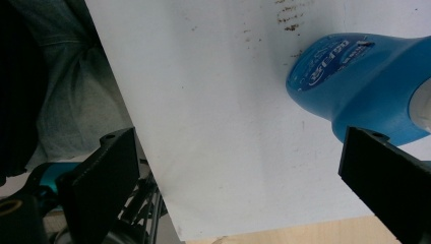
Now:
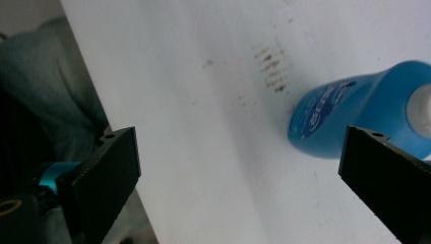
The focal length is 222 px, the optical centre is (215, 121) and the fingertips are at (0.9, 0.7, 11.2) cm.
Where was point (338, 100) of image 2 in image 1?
[349, 60]
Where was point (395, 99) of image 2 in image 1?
[408, 80]
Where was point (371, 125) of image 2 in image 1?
[371, 101]
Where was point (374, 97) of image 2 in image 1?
[388, 70]
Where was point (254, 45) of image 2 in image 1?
out of view
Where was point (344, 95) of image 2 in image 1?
[356, 55]
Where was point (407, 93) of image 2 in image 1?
[422, 77]
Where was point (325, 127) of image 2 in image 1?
[325, 87]
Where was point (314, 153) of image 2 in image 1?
[307, 107]
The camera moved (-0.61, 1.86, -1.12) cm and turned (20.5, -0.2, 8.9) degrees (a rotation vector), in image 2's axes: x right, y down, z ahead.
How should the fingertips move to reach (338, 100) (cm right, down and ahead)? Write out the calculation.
Match in image 1: (349, 60)
Lens distortion: small
Corrected for the turn = (349, 60) rotated by (-20.5, 0.2, -8.9) degrees = (339, 122)
Parallax in y = 122 − 100 = 22 px
Pixels from centre = 122 − 121 = 1 px
Depth = (focal length × move down − pixels from centre × move ahead) / parallax = (222 × 1.86 − 1 × (-1.12)) / 22 = (412.92 − (-1.12)) / 22 = 414.04 / 22 = 18.8 cm
Right of the camera ≈ 10.6 cm
Down from the camera ≈ -1.8 cm
From the fingertips = (right, down, depth) − fingertips = (10.6, -1.8, 18.8) − (0.9, 0.7, 11.2) = (9.7, -2.5, 7.6) cm
Is that point where the fingertips would close? no
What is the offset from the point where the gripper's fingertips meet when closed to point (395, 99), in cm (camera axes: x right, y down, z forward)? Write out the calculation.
Match in image 1: (408, 80)
Lens distortion: small
Corrected for the turn = (408, 80) rotated by (-20.5, 0.2, -8.9) degrees = (402, 131)
Parallax in y = 131 − 99 = 32 px
Pixels from centre = 131 − 121 = 10 px
Depth = (focal length × move down − pixels from centre × move ahead) / parallax = (222 × 1.86 − 10 × (-1.12)) / 32 = (412.92 − (-11.2)) / 32 = 424.12 / 32 = 13.3 cm
Right of the camera ≈ 11.0 cm
Down from the camera ≈ -1.3 cm
From the fingertips = (right, down, depth) − fingertips = (11.0, -1.3, 13.3) − (0.9, 0.7, 11.2) = (10.1, -2.0, 2.1) cm
Is that point where the fingertips would close? no
